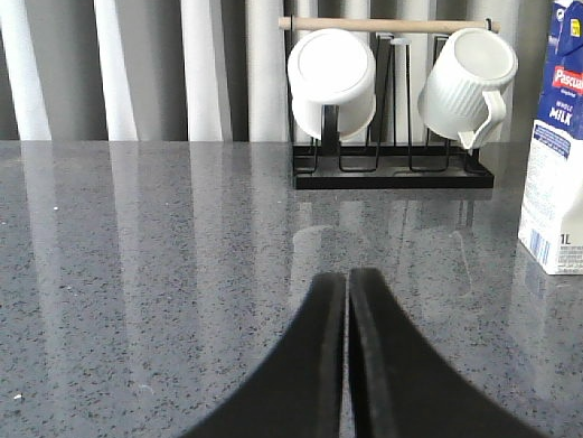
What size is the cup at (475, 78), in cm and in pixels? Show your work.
Real size ≈ 11.6 cm
Edge pixels: (445, 136), (497, 36)
Size in pixels = √((497 - 445)² + (136 - 36)²) = 113 px
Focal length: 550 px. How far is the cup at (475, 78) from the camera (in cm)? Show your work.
Distance from the camera = focal length × real size / size in pixels = 550 × 11.6 / 113 = 56.5 cm
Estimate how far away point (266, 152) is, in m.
0.709
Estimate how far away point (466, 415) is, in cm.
6.6
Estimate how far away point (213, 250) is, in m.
0.445
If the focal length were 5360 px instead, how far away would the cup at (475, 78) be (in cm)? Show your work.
Distance from the camera = focal length × real size / size in pixels = 5360 × 11.6 / 113 = 550.2 cm
